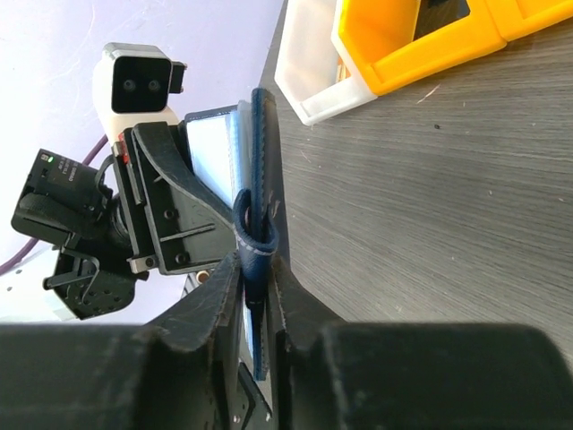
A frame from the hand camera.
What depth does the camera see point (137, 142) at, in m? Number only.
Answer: 0.241
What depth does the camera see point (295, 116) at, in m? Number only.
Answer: 0.556
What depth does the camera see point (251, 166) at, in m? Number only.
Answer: 0.127
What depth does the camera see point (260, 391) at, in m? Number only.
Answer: 0.483
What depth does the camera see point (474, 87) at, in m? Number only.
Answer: 0.305
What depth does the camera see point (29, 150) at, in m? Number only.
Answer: 0.629
